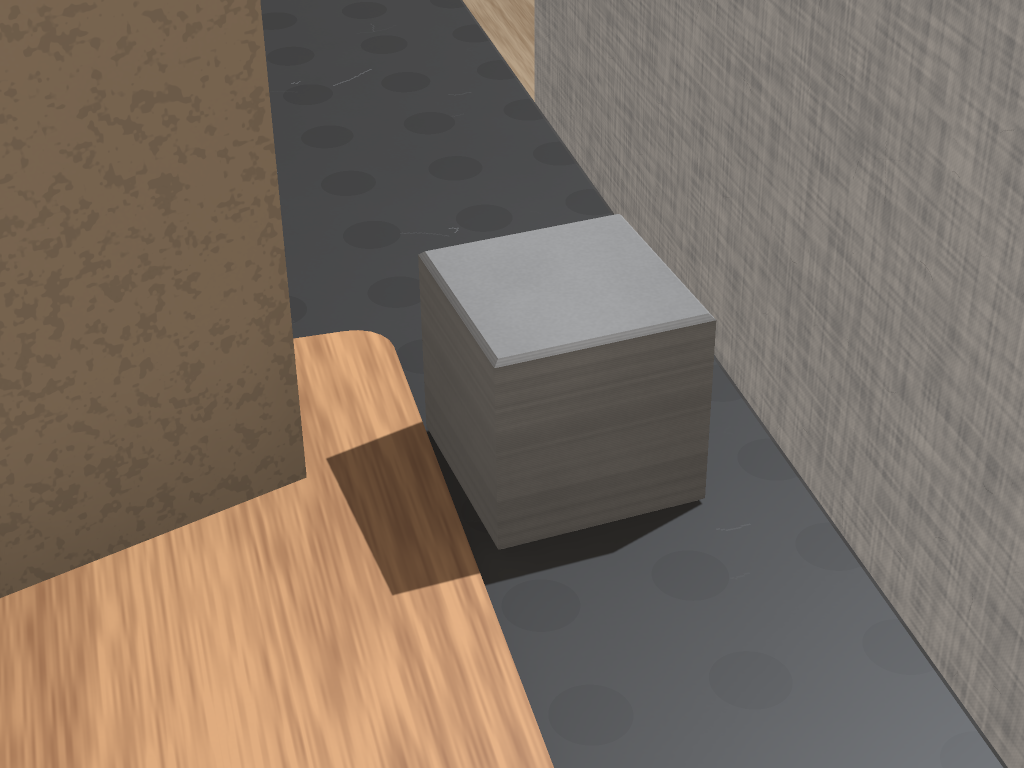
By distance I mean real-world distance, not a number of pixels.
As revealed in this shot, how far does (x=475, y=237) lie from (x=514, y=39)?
2.156m

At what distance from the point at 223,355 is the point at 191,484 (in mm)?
28

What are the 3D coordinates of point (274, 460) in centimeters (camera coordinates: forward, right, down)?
(34.7, -4.8, 1.5)

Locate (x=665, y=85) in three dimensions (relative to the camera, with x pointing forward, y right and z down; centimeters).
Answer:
(108.0, 9.6, -18.6)

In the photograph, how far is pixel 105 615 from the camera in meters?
0.320

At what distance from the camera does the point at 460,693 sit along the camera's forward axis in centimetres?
30.2

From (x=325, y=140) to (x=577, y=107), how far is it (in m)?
0.800

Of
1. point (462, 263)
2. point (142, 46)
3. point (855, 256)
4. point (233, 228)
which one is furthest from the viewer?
point (855, 256)

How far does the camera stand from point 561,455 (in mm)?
330

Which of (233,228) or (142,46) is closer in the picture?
(142,46)

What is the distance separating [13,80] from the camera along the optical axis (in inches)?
10.96

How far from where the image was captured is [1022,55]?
677 mm

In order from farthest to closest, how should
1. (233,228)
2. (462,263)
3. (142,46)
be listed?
1. (462,263)
2. (233,228)
3. (142,46)

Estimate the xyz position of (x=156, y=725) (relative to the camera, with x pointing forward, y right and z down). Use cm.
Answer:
(29.6, -6.1, 5.8)

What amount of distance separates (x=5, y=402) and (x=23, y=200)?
3.8 cm

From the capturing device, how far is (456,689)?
0.994 ft

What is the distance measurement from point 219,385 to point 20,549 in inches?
1.87

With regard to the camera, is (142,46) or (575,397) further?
(575,397)

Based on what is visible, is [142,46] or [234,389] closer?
[142,46]

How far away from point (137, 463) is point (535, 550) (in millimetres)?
78

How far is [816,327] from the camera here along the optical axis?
0.915 metres

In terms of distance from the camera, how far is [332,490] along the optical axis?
351 millimetres

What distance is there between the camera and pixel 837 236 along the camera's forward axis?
0.871 metres
